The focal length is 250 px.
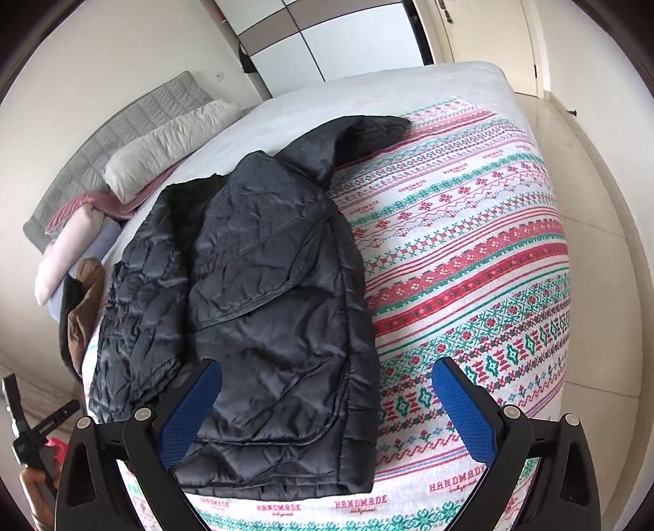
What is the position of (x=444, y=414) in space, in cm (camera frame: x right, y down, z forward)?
(8.2, 9.1, 15.0)

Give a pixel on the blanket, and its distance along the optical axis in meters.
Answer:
[469,253], 0.215 meters

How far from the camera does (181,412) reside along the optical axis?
6.8 centimetres

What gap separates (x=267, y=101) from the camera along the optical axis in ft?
4.288

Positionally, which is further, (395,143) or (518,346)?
(395,143)

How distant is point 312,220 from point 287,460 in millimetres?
219

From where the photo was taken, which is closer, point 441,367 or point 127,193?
point 441,367

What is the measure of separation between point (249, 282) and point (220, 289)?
44 mm

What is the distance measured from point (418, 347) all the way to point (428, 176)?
243 millimetres

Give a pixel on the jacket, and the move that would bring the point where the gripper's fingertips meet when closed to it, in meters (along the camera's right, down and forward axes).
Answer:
[261, 294], offset (-0.061, -0.029, 0.092)

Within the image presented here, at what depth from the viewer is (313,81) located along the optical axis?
5.602 ft

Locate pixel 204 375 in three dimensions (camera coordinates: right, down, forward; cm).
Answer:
(-5.1, 3.7, 9.1)

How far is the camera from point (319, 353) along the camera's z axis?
0.584 ft

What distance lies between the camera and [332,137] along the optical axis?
319 mm

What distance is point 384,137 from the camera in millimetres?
361

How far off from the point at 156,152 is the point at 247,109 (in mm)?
736

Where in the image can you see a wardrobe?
(327,36)

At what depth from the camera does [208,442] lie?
0.569 ft

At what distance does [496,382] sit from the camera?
0.142 m

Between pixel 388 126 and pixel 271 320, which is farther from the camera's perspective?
pixel 388 126
